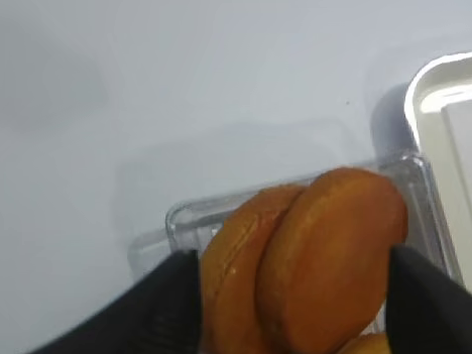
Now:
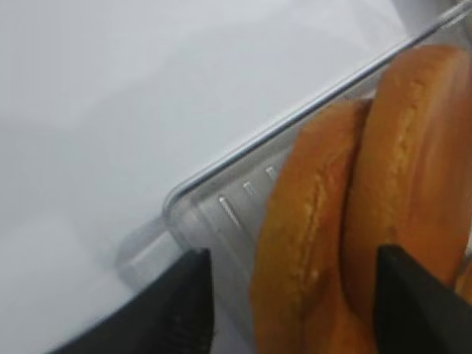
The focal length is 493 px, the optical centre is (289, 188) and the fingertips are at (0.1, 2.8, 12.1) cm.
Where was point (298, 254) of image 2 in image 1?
[227, 253]
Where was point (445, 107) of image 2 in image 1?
[356, 206]
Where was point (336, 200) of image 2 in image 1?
[264, 233]
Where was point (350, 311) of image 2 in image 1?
[255, 317]
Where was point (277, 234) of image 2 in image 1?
[220, 239]
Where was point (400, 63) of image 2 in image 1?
[334, 171]
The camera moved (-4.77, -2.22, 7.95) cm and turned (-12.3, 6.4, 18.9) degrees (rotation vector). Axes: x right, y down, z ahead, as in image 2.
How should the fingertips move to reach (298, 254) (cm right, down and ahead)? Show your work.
Match in image 1: (227, 253)
Lens distortion: small
Without the rotation = (227, 253) rotated by (12.3, -6.4, -18.9) degrees = (179, 175)
Shift in x = 179 − 298 = -119 px
Pixels from centre = 179 − 289 = -110 px
Depth = (focal length × move right − pixels from centre × move ahead) / shift = (493 × (-4.77) − (-110) × 7.95) / (-119) = (-2351.61 − (-874.5)) / (-119) = -1477.11 / (-119) = 12.4 cm
Right of the camera = (x − centre x) × depth / focal length = (298 − 289) × 12.4 / 493 = 0.2 cm
Down from the camera = (y − centre y) × depth / focal length = (254 − 188) × 12.4 / 493 = 1.7 cm
Offset = (right, down, depth) − fingertips = (0.2, 1.7, 12.4) − (0.1, 2.8, 12.1) = (0.1, -1.1, 0.3) cm
Between the fingers? maybe
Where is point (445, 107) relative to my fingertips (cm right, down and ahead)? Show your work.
Match in image 1: (356, 206)
Lens distortion: small
Without the rotation = (356, 206) rotated by (12.3, -6.4, -18.9) degrees = (287, 87)
Shift in x = 287 − 445 = -158 px
Pixels from centre = 287 − 289 = -2 px
Depth = (focal length × move right − pixels from centre × move ahead) / shift = (493 × (-4.77) − (-2) × 7.95) / (-158) = (-2351.61 − (-15.9)) / (-158) = -2335.71 / (-158) = 14.8 cm
Right of the camera = (x − centre x) × depth / focal length = (445 − 289) × 14.8 / 493 = 4.7 cm
Down from the camera = (y − centre y) × depth / focal length = (107 − 188) × 14.8 / 493 = -2.4 cm
Offset = (right, down, depth) − fingertips = (4.7, -2.4, 14.8) − (0.1, 2.8, 12.1) = (4.6, -5.2, 2.7) cm
Between the fingers? no
